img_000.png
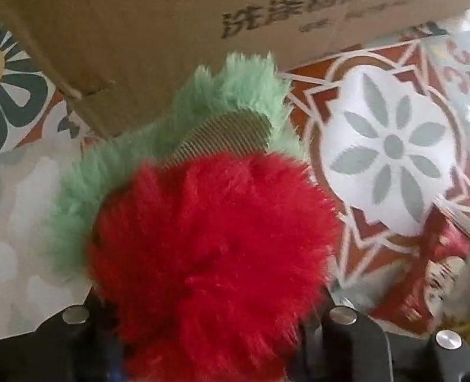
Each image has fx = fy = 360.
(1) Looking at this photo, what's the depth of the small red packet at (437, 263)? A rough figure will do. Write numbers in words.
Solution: Thirteen centimetres.
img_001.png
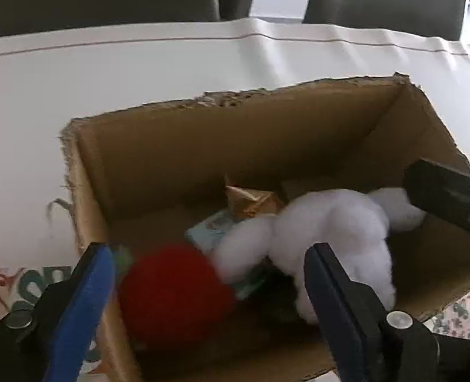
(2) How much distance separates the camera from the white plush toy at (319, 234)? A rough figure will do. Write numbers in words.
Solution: Twenty-one centimetres.
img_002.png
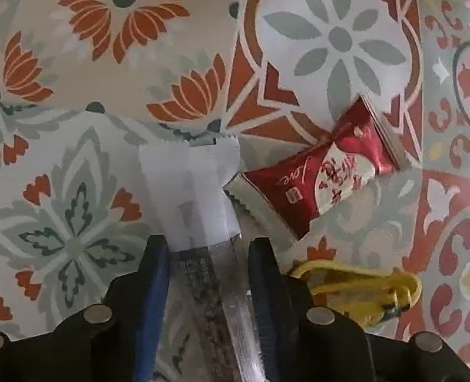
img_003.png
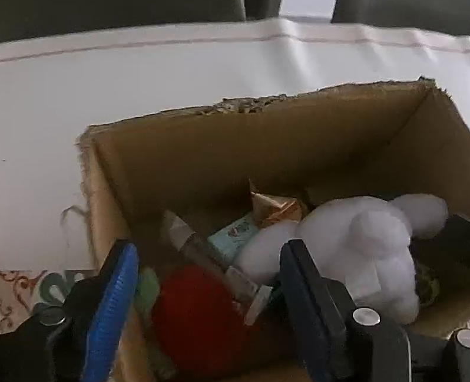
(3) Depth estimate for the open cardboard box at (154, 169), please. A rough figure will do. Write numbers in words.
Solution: Twenty-two centimetres.
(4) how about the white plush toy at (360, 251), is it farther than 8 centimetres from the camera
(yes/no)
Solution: Yes.
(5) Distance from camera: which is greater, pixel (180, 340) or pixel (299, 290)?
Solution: Pixel (180, 340).
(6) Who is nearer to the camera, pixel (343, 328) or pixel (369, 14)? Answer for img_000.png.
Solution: Pixel (343, 328).
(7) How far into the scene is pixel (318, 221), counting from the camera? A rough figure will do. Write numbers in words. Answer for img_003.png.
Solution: Twenty-two centimetres.
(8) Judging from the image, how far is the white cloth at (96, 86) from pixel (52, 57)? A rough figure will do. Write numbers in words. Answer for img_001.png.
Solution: Eight centimetres.
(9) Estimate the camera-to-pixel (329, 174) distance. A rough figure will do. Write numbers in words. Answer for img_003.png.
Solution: Thirty-one centimetres.
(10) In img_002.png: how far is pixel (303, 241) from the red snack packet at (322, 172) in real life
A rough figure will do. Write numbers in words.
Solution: Three centimetres.
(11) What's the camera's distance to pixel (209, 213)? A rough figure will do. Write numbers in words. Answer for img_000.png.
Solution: Eight centimetres.
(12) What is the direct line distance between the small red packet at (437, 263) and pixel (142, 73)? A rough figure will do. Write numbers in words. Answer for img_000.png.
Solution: Thirteen centimetres.
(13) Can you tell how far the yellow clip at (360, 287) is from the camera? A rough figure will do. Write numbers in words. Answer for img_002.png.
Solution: Thirteen centimetres.
